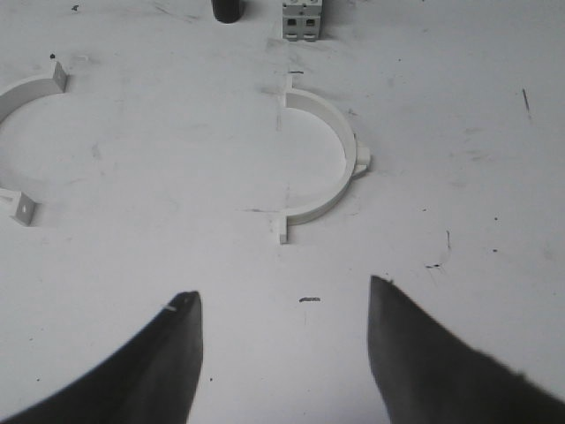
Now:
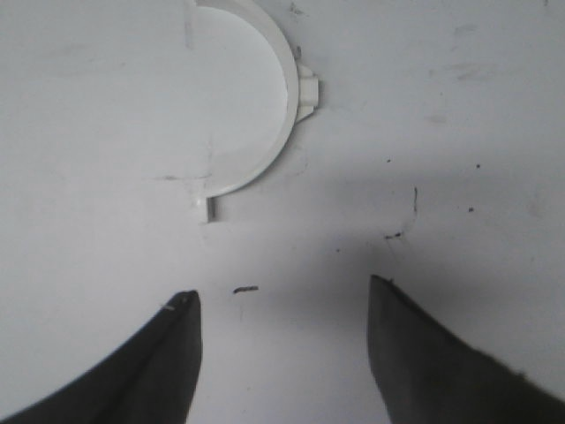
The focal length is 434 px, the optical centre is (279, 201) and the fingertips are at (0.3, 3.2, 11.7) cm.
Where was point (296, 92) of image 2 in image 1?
[354, 155]
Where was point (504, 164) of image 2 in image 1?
[517, 219]
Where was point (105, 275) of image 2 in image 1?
[196, 278]
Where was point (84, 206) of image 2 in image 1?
[188, 225]
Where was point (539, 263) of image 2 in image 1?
[559, 297]
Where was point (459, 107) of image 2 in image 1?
[475, 178]
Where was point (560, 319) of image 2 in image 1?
out of view
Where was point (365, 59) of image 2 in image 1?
[403, 143]
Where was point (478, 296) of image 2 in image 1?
[510, 320]
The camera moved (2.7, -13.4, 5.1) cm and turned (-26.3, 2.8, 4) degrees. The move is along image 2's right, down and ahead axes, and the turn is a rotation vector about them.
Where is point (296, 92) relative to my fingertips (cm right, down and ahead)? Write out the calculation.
Match in image 1: (354, 155)
Lens distortion: small
Corrected for the turn = (354, 155) rotated by (26.3, -2.8, -4) degrees = (332, -78)
Parallax in y = -78 − 92 = -170 px
Pixels from centre = -78 − 201 = -279 px
Depth = (focal length × move down − pixels from centre × move ahead) ÷ parallax = (434 × (-13.4) − (-279) × 5.1) ÷ (-170) = (-5815.6 − (-1422.9)) ÷ (-170) = -4392.7 ÷ (-170) = 25.8 cm
Right of the camera = (x − centre x) × depth ÷ focal length = (296 − 279) × 25.8 ÷ 434 = 1.0 cm
Down from the camera = (y − centre y) × depth ÷ focal length = (92 − 201) × 25.8 ÷ 434 = -6.5 cm
Offset = (right, down, depth) − fingertips = (1.0, -6.5, 25.8) − (0.3, 3.2, 11.7) = (0.7, -9.7, 14.1) cm
Between the fingers? no
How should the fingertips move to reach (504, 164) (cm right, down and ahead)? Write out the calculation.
Match in image 1: (517, 219)
Lens distortion: small
Corrected for the turn = (517, 219) rotated by (26.3, -2.8, -4) degrees = (506, -7)
Parallax in y = -7 − 164 = -171 px
Pixels from centre = -7 − 201 = -208 px
Depth = (focal length × move down − pixels from centre × move ahead) ÷ parallax = (434 × (-13.4) − (-208) × 5.1) ÷ (-171) = (-5815.6 − (-1060.8)) ÷ (-171) = -4754.8 ÷ (-171) = 27.8 cm
Right of the camera = (x − centre x) × depth ÷ focal length = (504 − 279) × 27.8 ÷ 434 = 14.4 cm
Down from the camera = (y − centre y) × depth ÷ focal length = (164 − 201) × 27.8 ÷ 434 = -2.4 cm
Offset = (right, down, depth) − fingertips = (14.4, -2.4, 27.8) − (0.3, 3.2, 11.7) = (14.1, -5.6, 16.1) cm
Between the fingers? no
